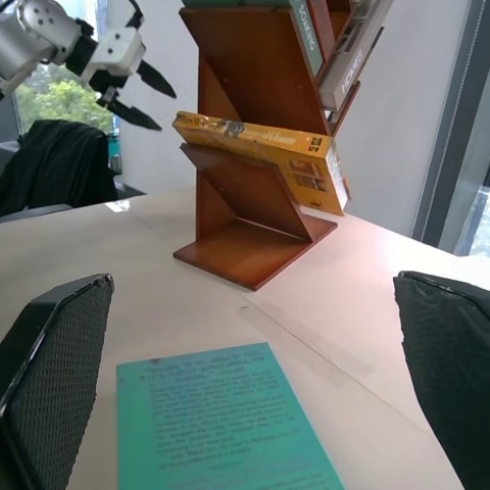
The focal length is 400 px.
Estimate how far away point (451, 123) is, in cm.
82.7
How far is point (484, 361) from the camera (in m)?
0.07
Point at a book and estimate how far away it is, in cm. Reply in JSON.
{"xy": [213, 419], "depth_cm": 34.6}
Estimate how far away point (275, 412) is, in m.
0.35
